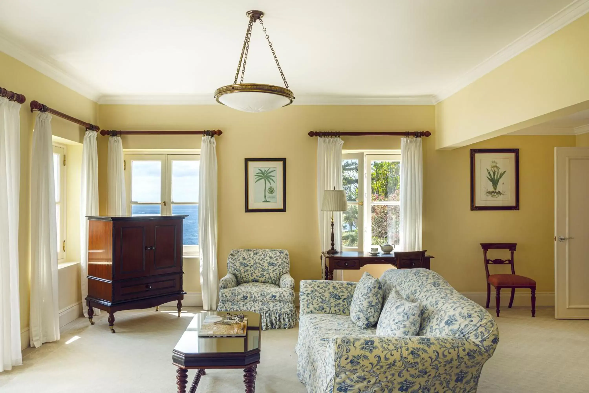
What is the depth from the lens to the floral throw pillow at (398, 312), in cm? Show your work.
Edges: (394, 287), (394, 336)
Real size across the line of sight ≈ 30.6 cm
Apparent size = 336 - 287 = 49 px
Focal length ≈ 400 px
Distance = focal length × real size / apparent size = 400 × 30.6 / 49 = 249.8 cm
